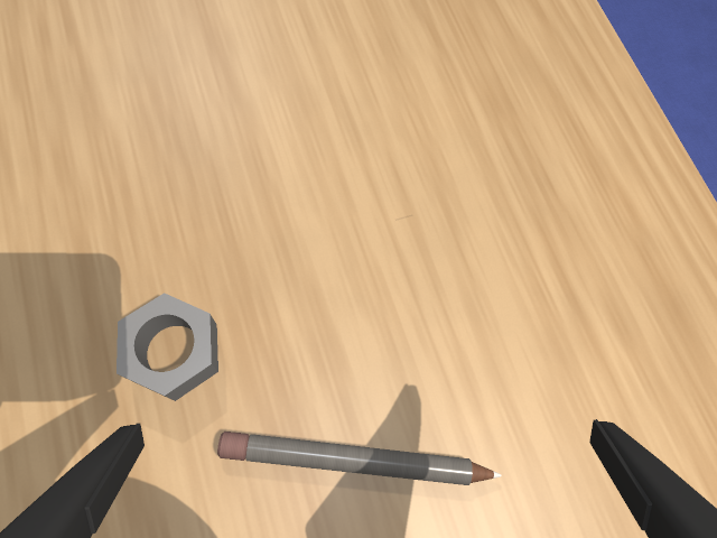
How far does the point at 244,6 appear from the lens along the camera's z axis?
10.60 inches

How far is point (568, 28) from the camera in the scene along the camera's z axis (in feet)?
0.930

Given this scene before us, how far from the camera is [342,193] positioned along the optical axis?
239 mm

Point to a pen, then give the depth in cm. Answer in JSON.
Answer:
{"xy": [351, 458], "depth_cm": 19.3}

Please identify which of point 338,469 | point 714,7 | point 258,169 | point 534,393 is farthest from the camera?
point 714,7

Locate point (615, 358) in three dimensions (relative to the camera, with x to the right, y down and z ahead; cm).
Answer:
(10.6, 3.7, 22.5)

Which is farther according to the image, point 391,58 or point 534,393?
point 391,58

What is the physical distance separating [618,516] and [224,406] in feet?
0.501

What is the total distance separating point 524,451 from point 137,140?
206 millimetres

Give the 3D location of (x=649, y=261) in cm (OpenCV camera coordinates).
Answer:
(12.8, -0.3, 24.1)

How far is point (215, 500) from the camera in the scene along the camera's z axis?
0.193 m

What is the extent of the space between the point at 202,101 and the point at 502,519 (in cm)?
21.4

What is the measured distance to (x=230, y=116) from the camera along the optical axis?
0.247m

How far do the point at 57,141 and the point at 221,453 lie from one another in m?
0.151

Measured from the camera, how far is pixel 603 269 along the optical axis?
0.238 m

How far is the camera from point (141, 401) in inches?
7.97

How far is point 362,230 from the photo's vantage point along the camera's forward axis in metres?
0.234

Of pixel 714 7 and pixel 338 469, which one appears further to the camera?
pixel 714 7

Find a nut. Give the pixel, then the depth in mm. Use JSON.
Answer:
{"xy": [148, 328], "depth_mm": 201}
